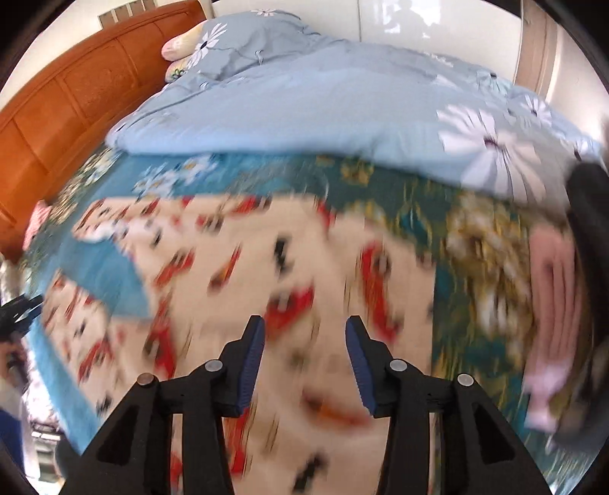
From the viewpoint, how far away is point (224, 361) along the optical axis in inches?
3.19

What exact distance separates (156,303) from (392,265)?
26.2 centimetres

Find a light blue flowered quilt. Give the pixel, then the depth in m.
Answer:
(304, 99), 0.346 m

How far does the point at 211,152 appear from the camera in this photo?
1.187ft

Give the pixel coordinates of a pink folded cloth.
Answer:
[551,304]

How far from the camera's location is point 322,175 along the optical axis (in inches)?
11.50

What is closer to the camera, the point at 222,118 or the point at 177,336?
the point at 177,336

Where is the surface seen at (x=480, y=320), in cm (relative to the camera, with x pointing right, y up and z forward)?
(16.8, -5.6, 16.8)

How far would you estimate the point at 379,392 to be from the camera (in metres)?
0.068

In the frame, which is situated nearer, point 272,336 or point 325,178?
point 272,336

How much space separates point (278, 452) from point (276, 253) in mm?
191

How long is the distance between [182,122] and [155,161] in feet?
0.366

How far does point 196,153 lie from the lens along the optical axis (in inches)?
14.69

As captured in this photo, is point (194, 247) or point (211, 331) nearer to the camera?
point (211, 331)

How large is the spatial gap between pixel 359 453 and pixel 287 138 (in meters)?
0.372

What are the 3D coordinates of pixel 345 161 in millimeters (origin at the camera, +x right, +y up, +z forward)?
(59, 141, 301)

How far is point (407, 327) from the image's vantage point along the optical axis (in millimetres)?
181

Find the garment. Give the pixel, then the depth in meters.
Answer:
[289,274], 0.222 meters

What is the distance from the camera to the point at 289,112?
328mm

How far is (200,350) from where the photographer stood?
7.71 inches
